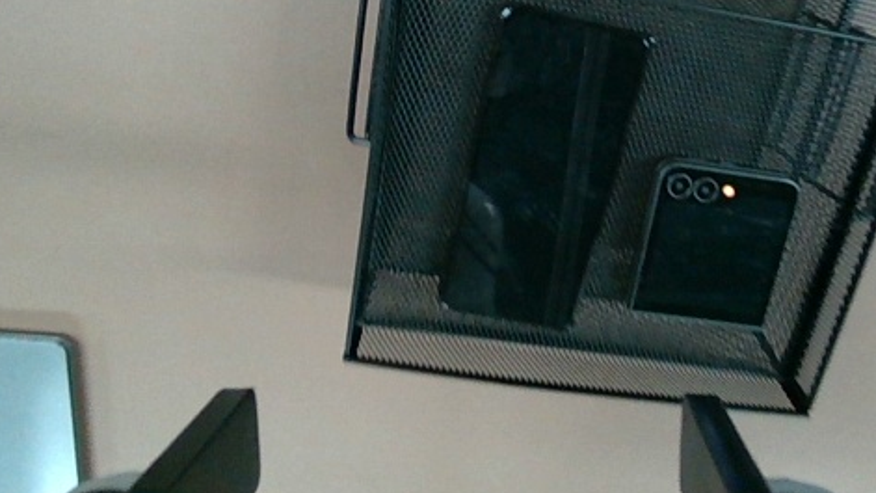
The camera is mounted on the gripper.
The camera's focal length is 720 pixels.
### What is the forward (approach-axis) distance from the jaw tips to the small black phone at (711, 242)?
A. 12 inches
B. 5 inches
C. 8 inches
C. 8 inches

### In the approach direction, what's the distance between the fingertips and the long black phone at (544, 162)?
A. 15 inches
B. 7 inches
B. 7 inches

### Does the end effector need a leftward or rightward shift to align with the long black phone at (544, 162)?
A. right
B. left
A. right

### Do I correct left or right to get aligned with the small black phone at (711, 242)?
A. right
B. left
A. right

